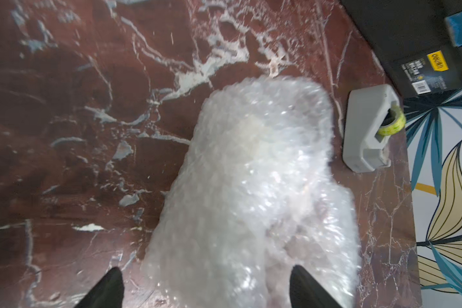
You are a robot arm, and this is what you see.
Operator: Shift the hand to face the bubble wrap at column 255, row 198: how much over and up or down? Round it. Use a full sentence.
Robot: Move 1 in to the right and 1 in up to align with the bubble wrap.
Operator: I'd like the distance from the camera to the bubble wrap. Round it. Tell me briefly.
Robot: I'd say 4 in.
